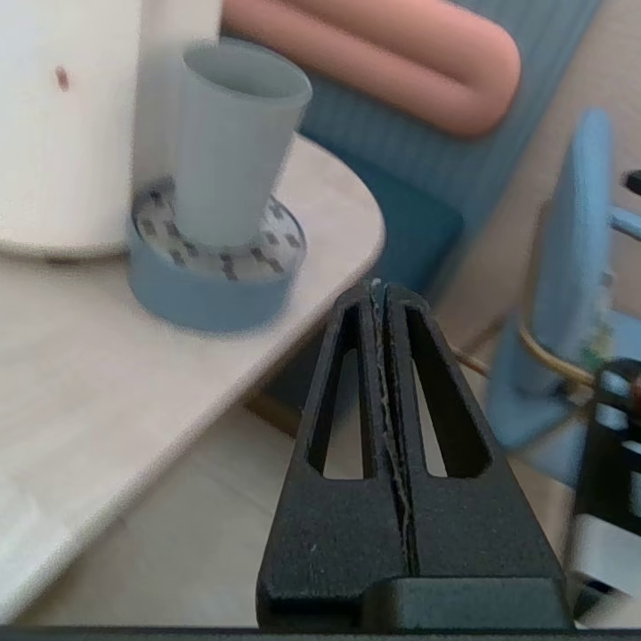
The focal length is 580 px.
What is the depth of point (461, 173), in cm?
129.9
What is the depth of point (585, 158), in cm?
77.2
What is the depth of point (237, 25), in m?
1.293
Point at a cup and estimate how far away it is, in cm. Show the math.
Location: (234, 158)
Edge pixels: (234, 246), (249, 43)
Apparent span = √((249 - 234)² + (246 - 43)²) = 204 px
Physical span ≈ 12.6 cm
Distance = focal length × physical span / apparent span = 580 × 12.6 / 204 = 35.8 cm
